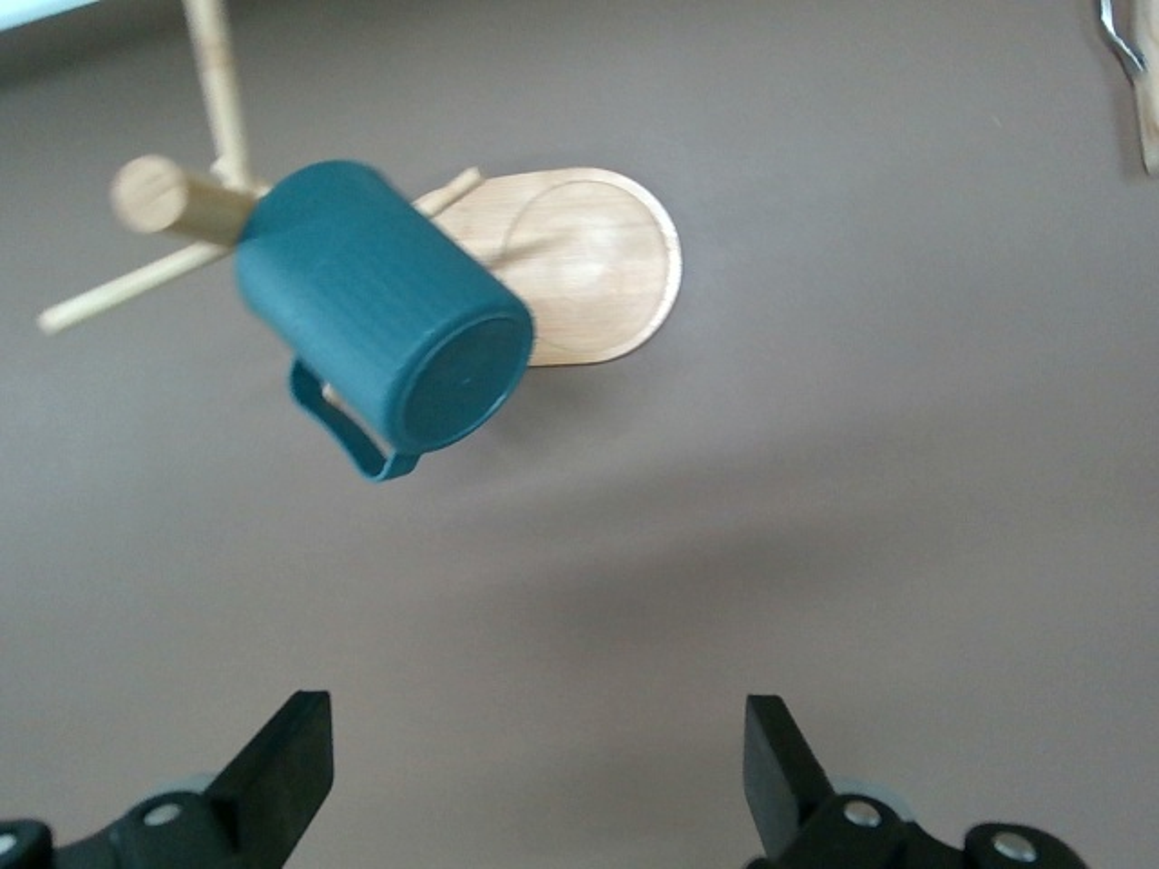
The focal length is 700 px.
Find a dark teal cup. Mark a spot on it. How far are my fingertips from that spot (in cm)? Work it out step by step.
Where the fingertips would meet: pixel (541, 707), depth ≈ 16.4 cm
Dark teal cup: pixel (388, 315), depth ≈ 24.3 cm
Ahead = object depth − fingertip depth = 24.3 − 16.4 = 7.9 cm
Right of the fingertips ≈ -5.8 cm
Down from the fingertips ≈ -10.6 cm
Distance = √(ahead² + right² + down²) = √(7.9² + (-5.8)² + (-10.6)²) = 14.4 cm
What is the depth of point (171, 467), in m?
0.553
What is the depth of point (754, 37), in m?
0.475
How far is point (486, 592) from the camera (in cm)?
54.3
